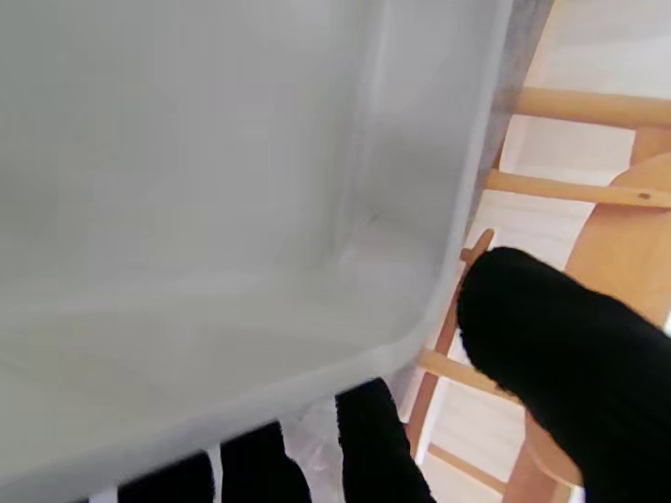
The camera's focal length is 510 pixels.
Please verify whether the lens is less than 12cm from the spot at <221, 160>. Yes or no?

No

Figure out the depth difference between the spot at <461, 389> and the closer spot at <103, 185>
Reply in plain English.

Close to 19.1cm.

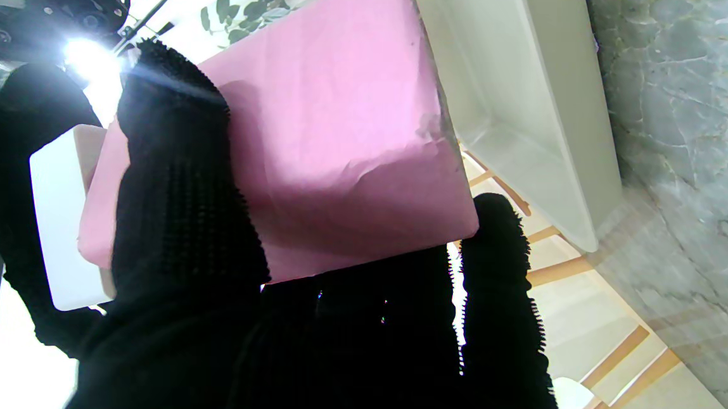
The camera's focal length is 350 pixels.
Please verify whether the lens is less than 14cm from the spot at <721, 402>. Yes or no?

No

